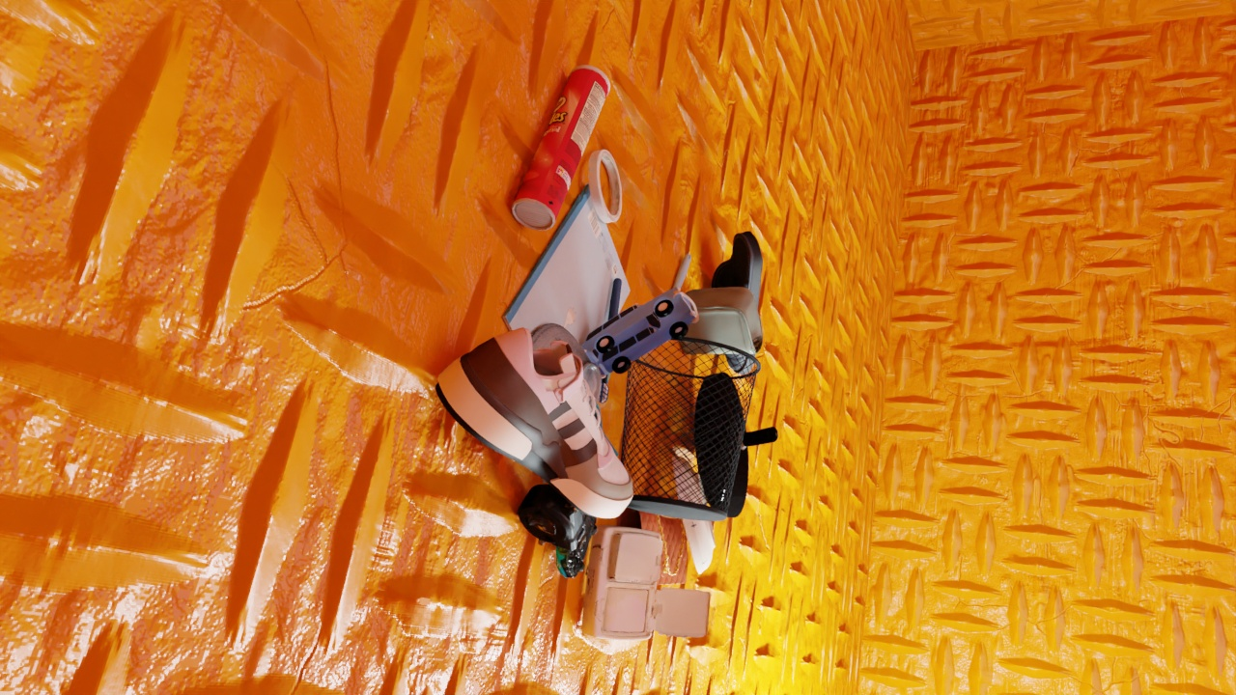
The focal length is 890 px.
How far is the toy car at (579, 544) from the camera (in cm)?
108.4
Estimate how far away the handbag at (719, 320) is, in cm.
139.2
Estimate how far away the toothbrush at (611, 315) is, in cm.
115.1
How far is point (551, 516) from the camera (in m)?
0.972
